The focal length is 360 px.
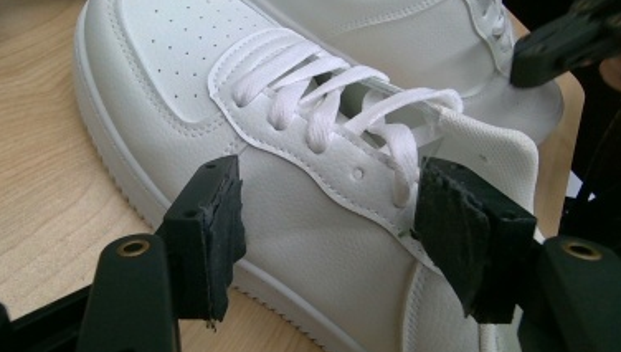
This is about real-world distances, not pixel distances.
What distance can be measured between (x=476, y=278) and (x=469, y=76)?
0.587 ft

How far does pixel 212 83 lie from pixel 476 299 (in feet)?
0.356

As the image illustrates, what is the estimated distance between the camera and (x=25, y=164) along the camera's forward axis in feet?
0.483

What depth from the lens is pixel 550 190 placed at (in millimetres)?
328

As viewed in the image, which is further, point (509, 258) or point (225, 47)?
point (225, 47)

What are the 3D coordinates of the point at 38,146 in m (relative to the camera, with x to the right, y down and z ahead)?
(-0.120, -0.013, 0.152)

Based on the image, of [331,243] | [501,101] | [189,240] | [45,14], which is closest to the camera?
[189,240]

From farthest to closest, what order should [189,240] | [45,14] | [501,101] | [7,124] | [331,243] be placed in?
[501,101] > [45,14] > [7,124] > [331,243] > [189,240]

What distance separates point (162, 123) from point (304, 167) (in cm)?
5.7

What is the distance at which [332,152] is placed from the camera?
121mm

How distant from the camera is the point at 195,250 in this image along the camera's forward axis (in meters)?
0.070

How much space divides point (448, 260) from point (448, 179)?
0.019 meters

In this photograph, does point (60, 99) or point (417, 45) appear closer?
point (60, 99)

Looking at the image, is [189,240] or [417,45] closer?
[189,240]

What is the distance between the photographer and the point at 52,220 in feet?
0.470

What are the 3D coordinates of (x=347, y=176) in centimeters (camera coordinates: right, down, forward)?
(1.2, 0.0, 12.0)

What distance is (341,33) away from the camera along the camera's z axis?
219 millimetres

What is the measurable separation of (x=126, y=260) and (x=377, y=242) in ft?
0.257

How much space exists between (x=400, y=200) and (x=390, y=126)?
2.3 centimetres

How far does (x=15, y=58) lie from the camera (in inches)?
6.41

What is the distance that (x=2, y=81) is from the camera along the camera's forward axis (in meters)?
0.156

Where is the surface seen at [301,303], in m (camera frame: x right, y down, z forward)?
(-0.004, 0.050, 0.140)

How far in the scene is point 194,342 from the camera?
5.88 inches
